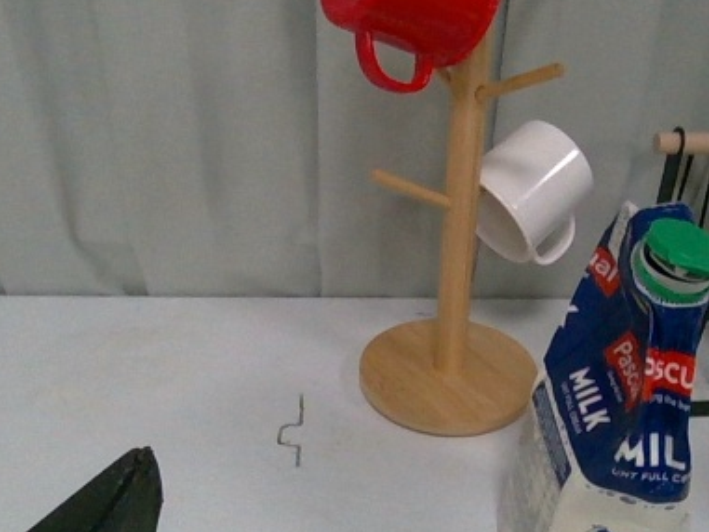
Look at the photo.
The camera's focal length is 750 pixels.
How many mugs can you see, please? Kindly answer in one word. Two
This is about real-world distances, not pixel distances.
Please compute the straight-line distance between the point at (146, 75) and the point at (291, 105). around 98 mm
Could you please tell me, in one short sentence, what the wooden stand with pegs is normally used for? It is normally used for hanging mugs.
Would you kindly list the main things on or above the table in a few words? Mug tree, red mug, white mug, milk carton.
